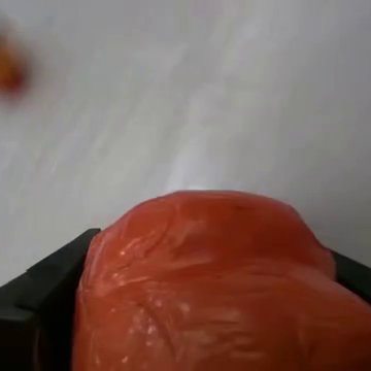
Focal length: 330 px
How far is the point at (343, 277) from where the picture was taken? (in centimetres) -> ~7.5 cm
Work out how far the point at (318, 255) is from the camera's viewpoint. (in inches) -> ~3.3 in
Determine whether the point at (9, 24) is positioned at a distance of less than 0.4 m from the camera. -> yes
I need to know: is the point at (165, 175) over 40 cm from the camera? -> no
